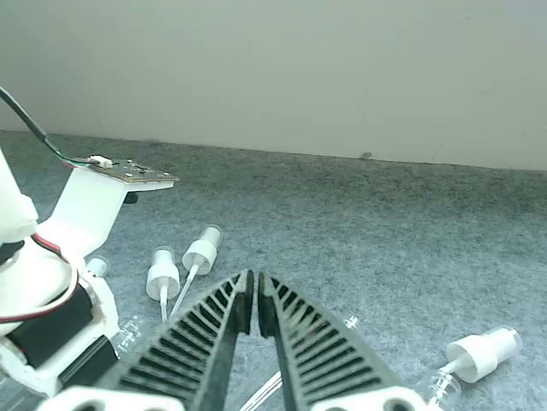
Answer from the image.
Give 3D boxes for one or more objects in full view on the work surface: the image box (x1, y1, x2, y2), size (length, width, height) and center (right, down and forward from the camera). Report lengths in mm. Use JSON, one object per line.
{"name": "white spray bottle cap", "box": [146, 247, 180, 301], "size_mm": [57, 22, 22], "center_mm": [-81, 44, 296]}
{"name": "white spray bottle cap", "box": [182, 225, 222, 275], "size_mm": [42, 23, 21], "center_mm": [-53, 34, 311]}

